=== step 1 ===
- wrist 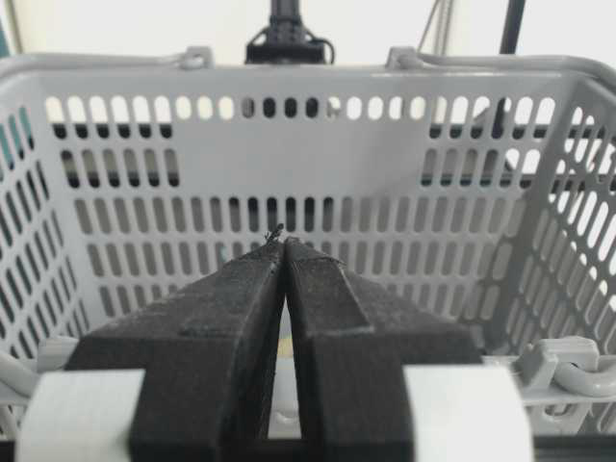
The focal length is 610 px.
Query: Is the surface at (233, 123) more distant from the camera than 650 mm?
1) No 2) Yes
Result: 1
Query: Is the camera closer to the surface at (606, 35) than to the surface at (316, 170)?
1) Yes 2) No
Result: 2
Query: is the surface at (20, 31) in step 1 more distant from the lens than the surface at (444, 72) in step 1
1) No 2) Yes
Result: 2
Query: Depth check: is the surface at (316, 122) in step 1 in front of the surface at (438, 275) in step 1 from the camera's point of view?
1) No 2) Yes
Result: 2
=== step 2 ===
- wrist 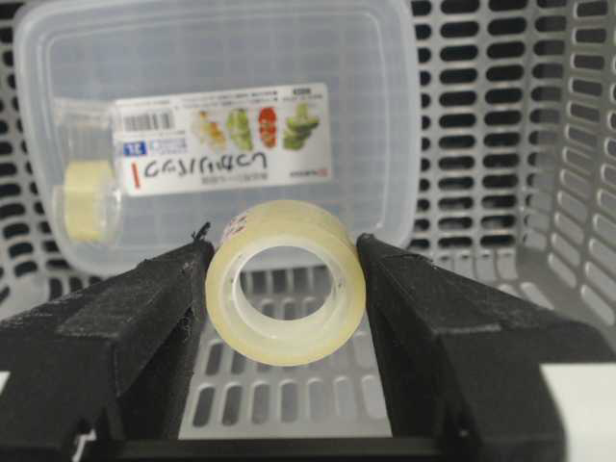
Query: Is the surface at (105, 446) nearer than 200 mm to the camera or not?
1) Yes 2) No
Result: 1
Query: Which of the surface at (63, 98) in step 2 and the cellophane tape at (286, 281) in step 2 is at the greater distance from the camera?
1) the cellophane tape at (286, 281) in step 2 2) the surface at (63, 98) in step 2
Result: 1
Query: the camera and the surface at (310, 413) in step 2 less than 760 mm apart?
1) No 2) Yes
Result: 2
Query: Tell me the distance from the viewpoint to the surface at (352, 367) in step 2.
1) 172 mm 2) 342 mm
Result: 2
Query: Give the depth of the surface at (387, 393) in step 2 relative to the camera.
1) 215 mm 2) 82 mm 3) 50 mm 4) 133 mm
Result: 4
